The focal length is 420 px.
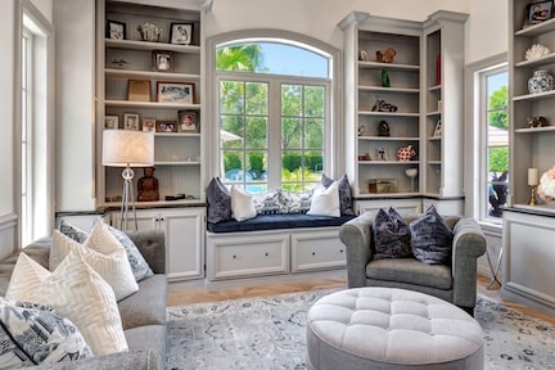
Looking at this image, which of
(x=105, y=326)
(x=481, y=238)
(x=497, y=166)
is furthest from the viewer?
(x=497, y=166)

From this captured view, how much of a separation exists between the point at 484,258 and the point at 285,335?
8.59 feet

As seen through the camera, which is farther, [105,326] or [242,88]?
[242,88]

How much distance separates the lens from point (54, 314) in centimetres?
128

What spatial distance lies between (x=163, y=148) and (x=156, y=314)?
2.62 m

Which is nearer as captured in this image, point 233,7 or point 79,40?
point 79,40

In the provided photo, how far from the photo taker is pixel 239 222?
4.16m

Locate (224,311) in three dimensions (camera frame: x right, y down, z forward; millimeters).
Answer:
(-429, 1031, 3426)

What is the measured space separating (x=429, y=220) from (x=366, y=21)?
261 centimetres

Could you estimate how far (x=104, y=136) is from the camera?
11.4 feet

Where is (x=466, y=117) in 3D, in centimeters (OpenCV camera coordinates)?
(213, -76, 454)

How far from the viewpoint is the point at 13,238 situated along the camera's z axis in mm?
2730

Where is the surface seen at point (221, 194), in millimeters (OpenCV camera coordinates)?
(-560, 96, 4243)

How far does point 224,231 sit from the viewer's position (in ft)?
13.4

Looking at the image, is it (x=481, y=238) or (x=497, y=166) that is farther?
(x=497, y=166)

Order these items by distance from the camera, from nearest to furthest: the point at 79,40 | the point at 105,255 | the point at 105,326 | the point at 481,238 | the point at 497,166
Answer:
the point at 105,326 → the point at 105,255 → the point at 481,238 → the point at 79,40 → the point at 497,166

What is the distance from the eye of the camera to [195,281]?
13.8ft

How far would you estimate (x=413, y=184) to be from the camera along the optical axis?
5.15 metres

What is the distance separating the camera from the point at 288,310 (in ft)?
11.2

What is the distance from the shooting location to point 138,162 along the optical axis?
350cm

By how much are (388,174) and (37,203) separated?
372cm

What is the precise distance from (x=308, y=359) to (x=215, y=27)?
11.9 ft

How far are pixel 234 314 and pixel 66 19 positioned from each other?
2838mm
